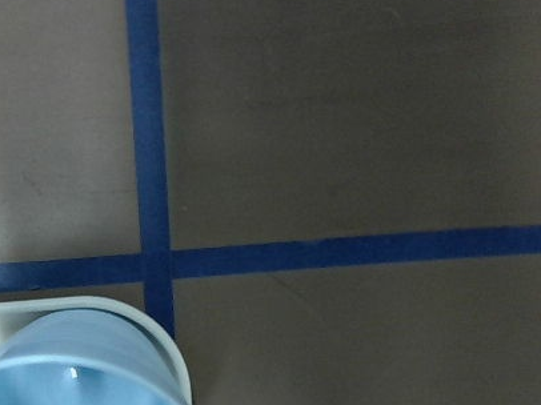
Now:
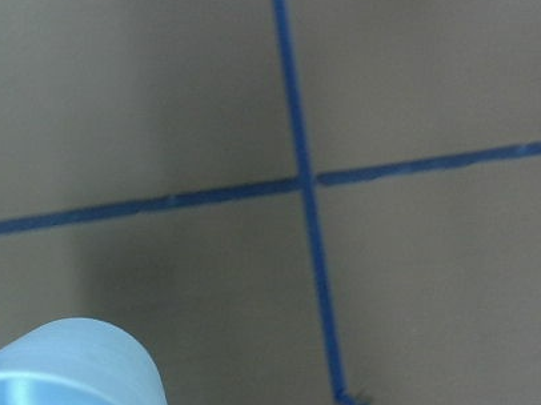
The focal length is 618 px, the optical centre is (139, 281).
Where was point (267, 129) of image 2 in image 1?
out of view
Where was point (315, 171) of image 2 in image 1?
out of view
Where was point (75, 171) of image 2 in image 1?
out of view
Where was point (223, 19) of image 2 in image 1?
out of view
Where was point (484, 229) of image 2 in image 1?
out of view
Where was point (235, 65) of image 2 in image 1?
out of view
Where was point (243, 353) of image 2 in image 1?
out of view
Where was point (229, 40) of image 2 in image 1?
out of view
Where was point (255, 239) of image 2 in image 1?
out of view
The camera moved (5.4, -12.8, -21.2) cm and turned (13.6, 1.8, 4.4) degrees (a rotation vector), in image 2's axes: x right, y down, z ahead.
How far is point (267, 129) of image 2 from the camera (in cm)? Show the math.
Same point in image 1: out of view, so can't triangulate
Estimated depth ≈ 43.2 cm
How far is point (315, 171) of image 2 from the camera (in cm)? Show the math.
Same point in image 1: out of view, so can't triangulate
Estimated depth ≈ 43.1 cm
